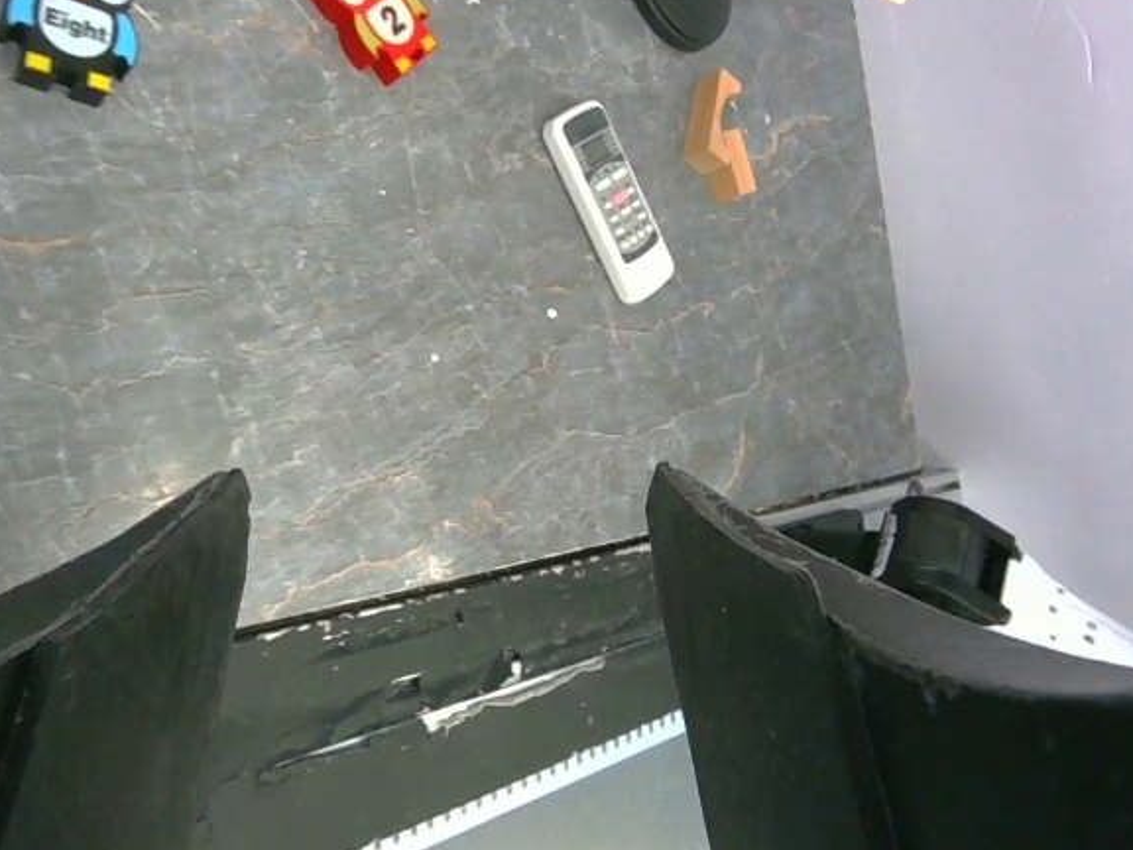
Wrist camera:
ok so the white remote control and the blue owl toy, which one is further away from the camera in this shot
white remote control
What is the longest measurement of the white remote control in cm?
13.5
